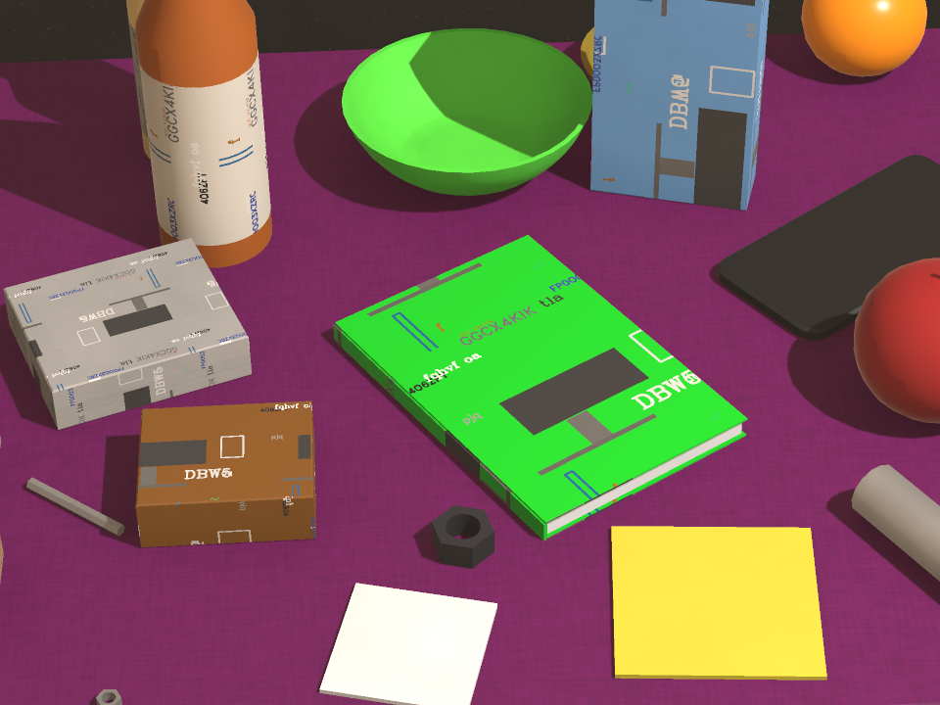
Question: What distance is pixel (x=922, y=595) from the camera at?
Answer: 3.8 feet.

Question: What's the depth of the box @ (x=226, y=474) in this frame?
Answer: 3.9 feet.

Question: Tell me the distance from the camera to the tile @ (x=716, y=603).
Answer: 3.8 feet.

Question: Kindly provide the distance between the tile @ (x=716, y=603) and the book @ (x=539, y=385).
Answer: 0.5 feet.

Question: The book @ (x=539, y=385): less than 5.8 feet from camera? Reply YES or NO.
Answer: YES.

